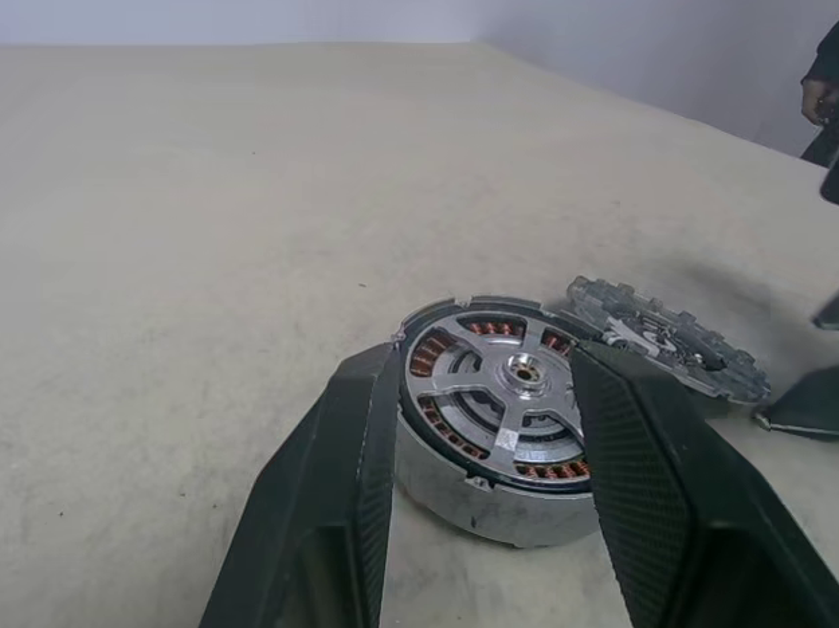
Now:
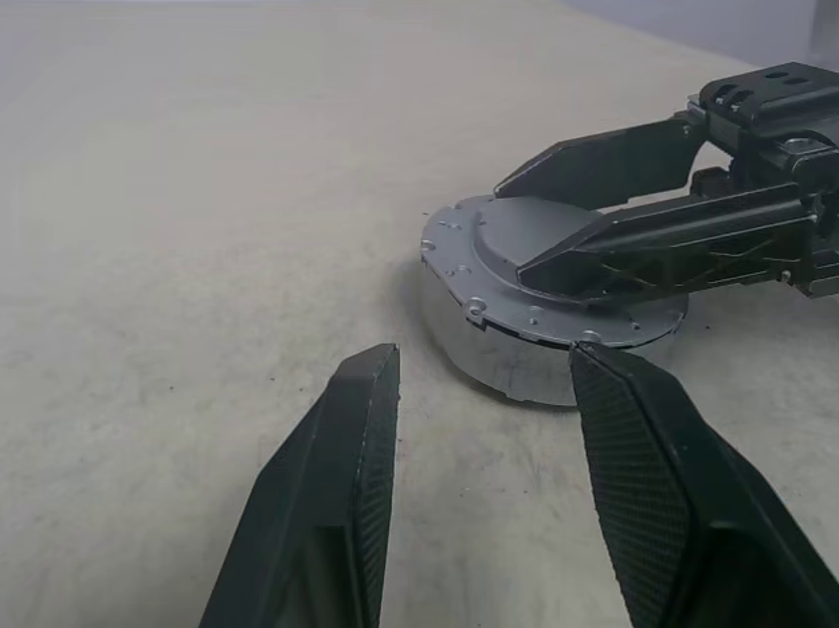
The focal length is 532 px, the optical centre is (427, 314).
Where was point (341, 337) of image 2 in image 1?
[272, 421]
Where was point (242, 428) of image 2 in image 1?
[157, 536]
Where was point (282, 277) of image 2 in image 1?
[210, 354]
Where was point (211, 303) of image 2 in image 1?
[129, 388]
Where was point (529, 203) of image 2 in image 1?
moved
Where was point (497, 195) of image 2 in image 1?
moved
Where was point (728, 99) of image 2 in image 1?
moved
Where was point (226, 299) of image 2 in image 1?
[146, 383]
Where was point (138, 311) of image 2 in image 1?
[45, 401]
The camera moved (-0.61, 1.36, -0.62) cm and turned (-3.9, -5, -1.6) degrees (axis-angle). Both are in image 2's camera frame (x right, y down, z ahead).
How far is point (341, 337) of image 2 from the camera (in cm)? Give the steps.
Match in image 1: (272, 421)
Lens distortion: small
Corrected for the turn = (272, 421) rotated by (3.9, 5, 1.6) degrees = (320, 378)
Parallax in y = 378 - 337 = 41 px
Pixels from centre = 378 - 314 = 64 px
Depth = (focal length * move down - pixels from centre * move ahead) / parallax = (532 * 1.36 - 64 * (-0.62)) / 41 = (723.52 - (-39.68)) / 41 = 763.2 / 41 = 18.6 cm
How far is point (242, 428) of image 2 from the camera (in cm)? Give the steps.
Match in image 1: (157, 536)
Lens distortion: small
Corrected for the turn = (157, 536) rotated by (3.9, 5, 1.6) degrees = (214, 481)
Parallax in y = 481 - 428 = 53 px
Pixels from centre = 481 - 314 = 167 px
Depth = (focal length * move down - pixels from centre * move ahead) / parallax = (532 * 1.36 - 167 * (-0.62)) / 53 = (723.52 - (-103.54)) / 53 = 827.06 / 53 = 15.6 cm
